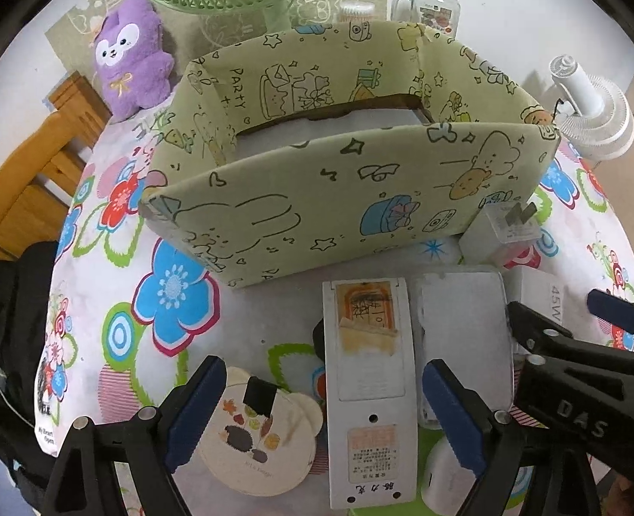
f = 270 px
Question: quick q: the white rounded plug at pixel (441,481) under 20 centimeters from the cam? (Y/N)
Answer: Y.

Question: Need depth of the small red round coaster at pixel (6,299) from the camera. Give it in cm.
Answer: Not in frame.

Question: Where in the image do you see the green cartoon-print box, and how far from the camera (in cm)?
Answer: (352,166), 8.8 centimeters

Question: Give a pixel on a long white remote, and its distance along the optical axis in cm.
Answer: (367,390), 11.2 centimeters

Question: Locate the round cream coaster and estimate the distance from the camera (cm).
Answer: (260,437), 12.2 centimeters

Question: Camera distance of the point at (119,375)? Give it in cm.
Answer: 15.1

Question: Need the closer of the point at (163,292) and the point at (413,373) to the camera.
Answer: point at (413,373)

